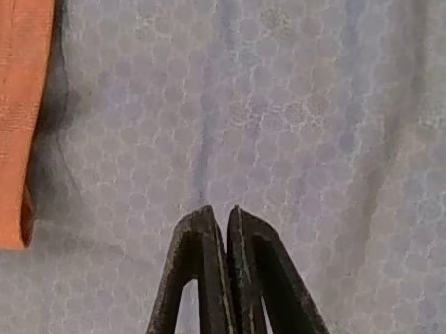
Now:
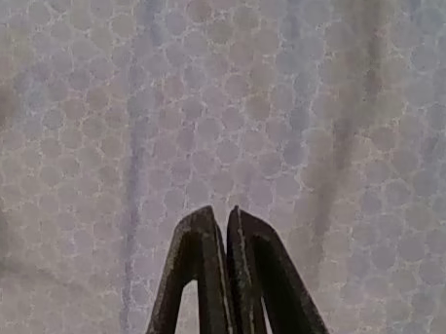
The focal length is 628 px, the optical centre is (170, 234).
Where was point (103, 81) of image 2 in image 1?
[181, 79]
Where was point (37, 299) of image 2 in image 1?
[106, 272]
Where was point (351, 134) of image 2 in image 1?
[398, 129]
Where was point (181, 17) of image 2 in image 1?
[254, 25]
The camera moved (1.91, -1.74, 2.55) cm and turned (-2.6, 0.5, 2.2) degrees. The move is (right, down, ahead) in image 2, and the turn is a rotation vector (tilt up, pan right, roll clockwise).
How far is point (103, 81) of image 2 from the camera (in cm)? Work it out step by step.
In image 1: (181, 79)
Lens distortion: small
Corrected for the turn = (181, 79) rotated by (2.6, -0.5, -2.2) degrees = (169, 48)
Disparity in x = 169 - 103 = 66 px
Pixels from centre = 169 - 170 = -1 px
Depth = (focal length · move right - pixels from centre · move ahead) / disparity = (628 · 1.91 - (-1) · 2.55) / 66 = (1199.48 - (-2.55)) / 66 = 1202.03 / 66 = 18.2 cm
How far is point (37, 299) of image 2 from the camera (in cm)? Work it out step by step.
In image 1: (106, 272)
Lens distortion: small
Corrected for the turn = (106, 272) rotated by (2.6, -0.5, -2.2) degrees = (102, 246)
Disparity in x = 102 - 37 = 65 px
Pixels from centre = 102 - 170 = -68 px
Depth = (focal length · move right - pixels from centre · move ahead) / disparity = (628 · 1.91 - (-68) · 2.55) / 65 = (1199.48 - (-173.4)) / 65 = 1372.88 / 65 = 21.1 cm
